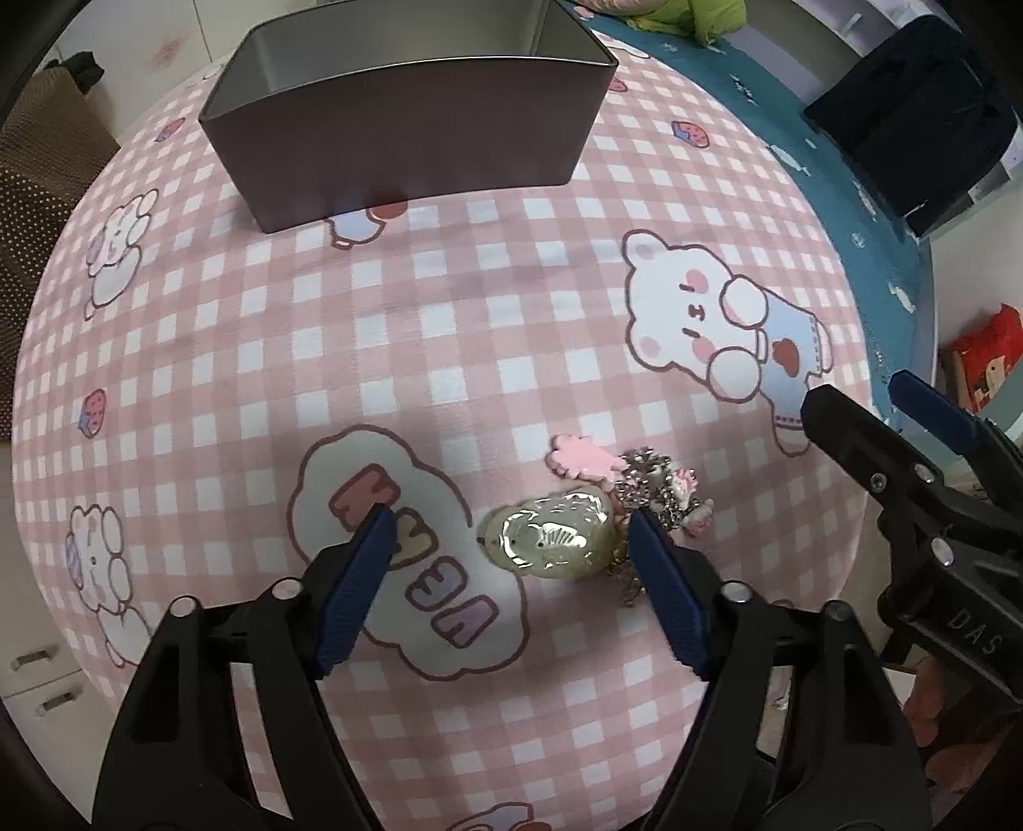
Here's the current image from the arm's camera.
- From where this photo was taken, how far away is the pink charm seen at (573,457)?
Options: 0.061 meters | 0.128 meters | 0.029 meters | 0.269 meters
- 0.128 meters
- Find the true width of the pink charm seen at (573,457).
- 0.013 meters
